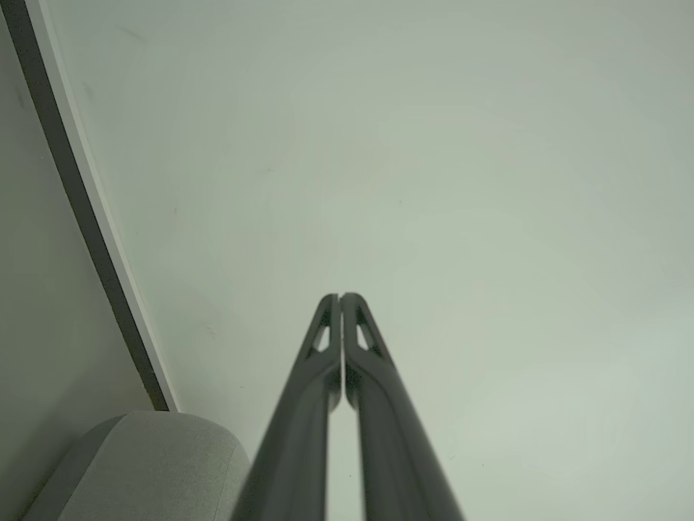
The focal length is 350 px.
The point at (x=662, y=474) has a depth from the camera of 107.6 centimetres.
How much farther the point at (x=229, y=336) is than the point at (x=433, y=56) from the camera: 26.5 centimetres.
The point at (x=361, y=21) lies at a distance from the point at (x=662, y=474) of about 152.6 centimetres.
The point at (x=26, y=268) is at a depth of 54.2 centimetres.
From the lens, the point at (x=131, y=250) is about 69.5 centimetres away.
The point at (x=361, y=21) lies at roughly 51.8 centimetres from the camera.
